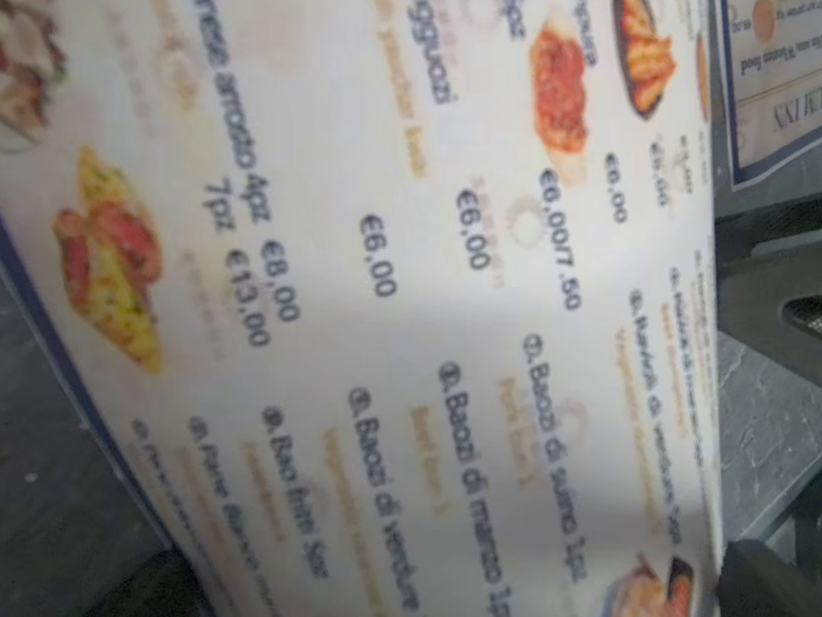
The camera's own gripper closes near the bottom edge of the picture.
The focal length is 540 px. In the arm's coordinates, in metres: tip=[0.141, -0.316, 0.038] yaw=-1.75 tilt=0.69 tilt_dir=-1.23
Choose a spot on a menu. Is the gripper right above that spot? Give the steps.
Menu: at (304, 66)
Spot straight below the gripper: (447, 582)
Gap right in the image ≈ -0.027 m
Gap up in the image ≈ 0.077 m
Image right, in the arm's axes = (cos(yaw), sin(yaw)) = (cos(-1.75), sin(-1.75)) = (-0.178, -0.984)
Image up, in the arm's axes = (-sin(yaw), cos(yaw)) = (0.984, -0.178)
Move = gap right × image right + gap up × image up = -0.027 × (-0.178, -0.984) + 0.077 × (0.984, -0.178) = (0.081, 0.013) m
New position = tip + move = (0.141, -0.316) + (0.081, 0.013) = (0.222, -0.303) m
Length of the move = √(0.081² + 0.013²) = 0.082 m
Lined up (within 0.02 m)? 0.082 ≥ 0.02, so no
